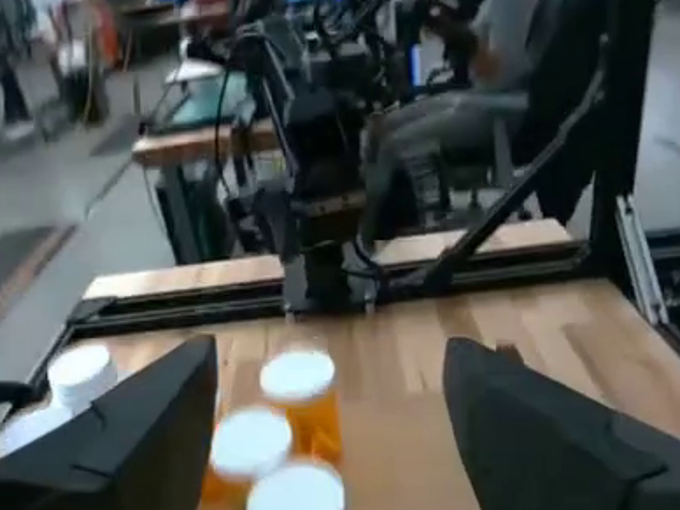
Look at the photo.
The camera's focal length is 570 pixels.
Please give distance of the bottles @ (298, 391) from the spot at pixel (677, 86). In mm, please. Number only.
4135
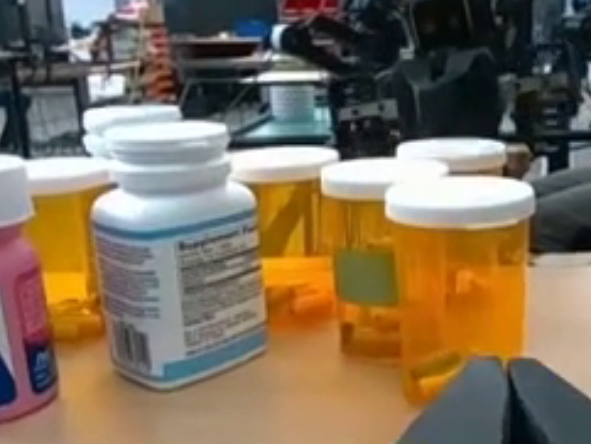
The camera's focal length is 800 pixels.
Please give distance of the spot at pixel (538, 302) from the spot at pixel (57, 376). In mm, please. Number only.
188
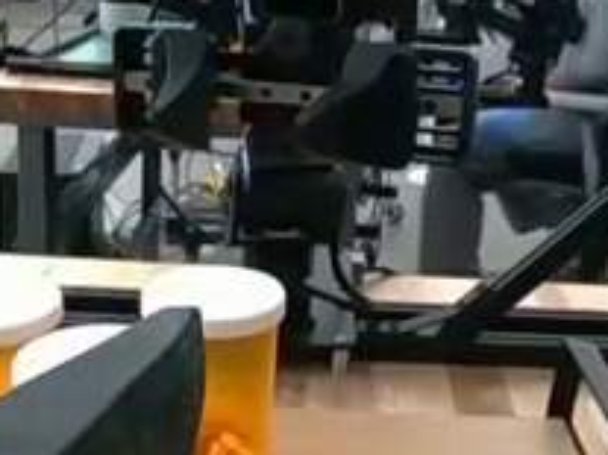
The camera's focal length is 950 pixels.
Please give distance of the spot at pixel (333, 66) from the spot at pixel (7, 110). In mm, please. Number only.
1337
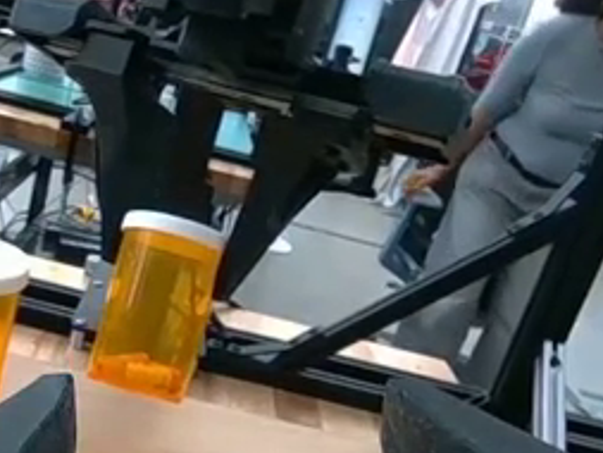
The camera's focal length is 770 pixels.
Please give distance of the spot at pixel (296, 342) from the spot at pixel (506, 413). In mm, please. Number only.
203
